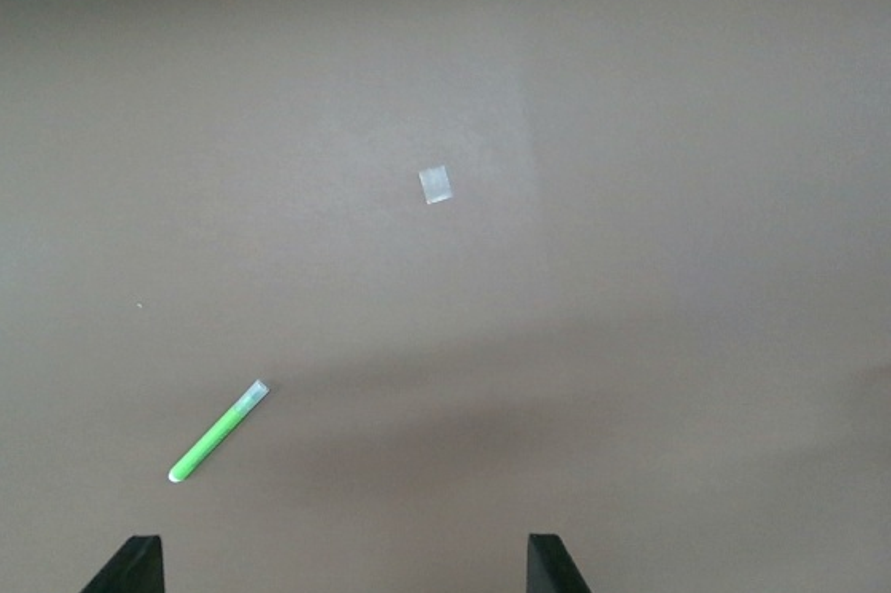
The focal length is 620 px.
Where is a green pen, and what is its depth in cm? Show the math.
Location: (219, 431)
Opposite edges: (171, 480), (264, 384)
Apparent size = √((264 - 171)² + (480 - 384)²) = 134 px
Real size ≈ 13.3 cm
Depth = focal length · real size / apparent size = 620 · 13.3 / 134 = 61.5 cm
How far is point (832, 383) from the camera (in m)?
0.575
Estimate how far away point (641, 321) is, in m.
0.575
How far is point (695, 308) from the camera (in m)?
0.572
